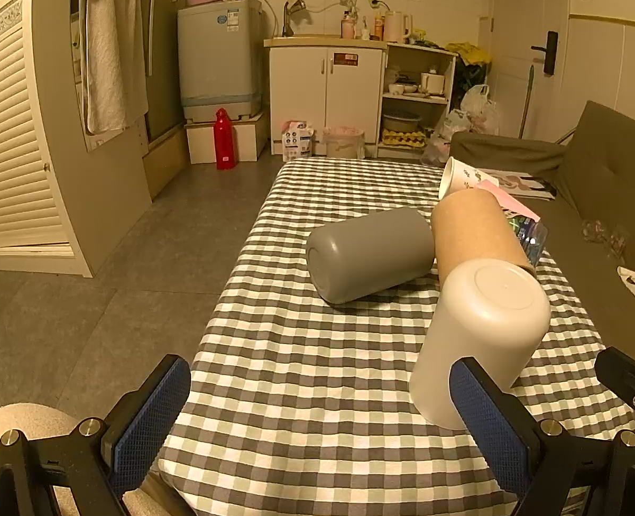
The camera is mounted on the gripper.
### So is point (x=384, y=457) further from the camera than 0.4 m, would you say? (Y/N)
N.

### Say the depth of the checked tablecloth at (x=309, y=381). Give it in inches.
8.8 in.

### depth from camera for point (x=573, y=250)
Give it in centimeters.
74.4 cm.

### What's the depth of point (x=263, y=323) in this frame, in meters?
0.269 m.

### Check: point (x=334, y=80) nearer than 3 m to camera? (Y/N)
Y.

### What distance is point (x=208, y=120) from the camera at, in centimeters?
188.1 cm.

